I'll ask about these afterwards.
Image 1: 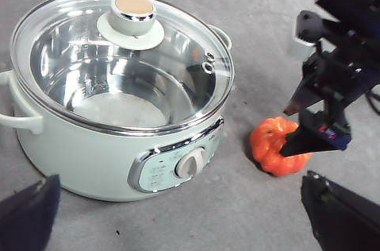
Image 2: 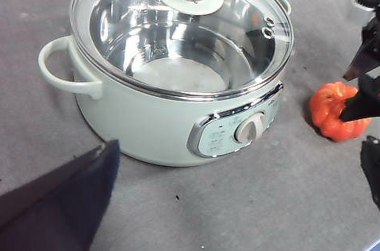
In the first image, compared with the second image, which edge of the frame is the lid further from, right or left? Right
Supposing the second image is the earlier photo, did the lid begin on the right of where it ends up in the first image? Yes
